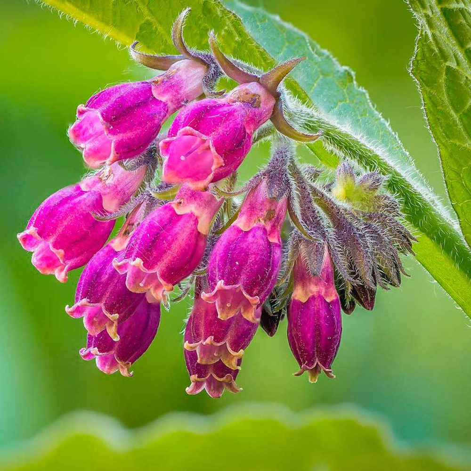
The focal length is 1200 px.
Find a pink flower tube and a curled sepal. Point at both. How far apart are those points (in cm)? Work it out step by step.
Pink flower tube: at (247, 257), depth ≈ 11.7 cm
Curled sepal: at (181, 39), depth ≈ 12.4 cm
Difference across the image ≈ 2.4 cm
Depth difference = 12.4 - 11.7 = 0.7 cm
Distance = sqrt(difference across the image^2 + depth difference^2) = sqrt(2.4^2 + 0.7^2) = 2.5 cm
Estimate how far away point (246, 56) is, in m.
0.137
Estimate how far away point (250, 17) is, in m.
0.152
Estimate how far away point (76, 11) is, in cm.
13.8
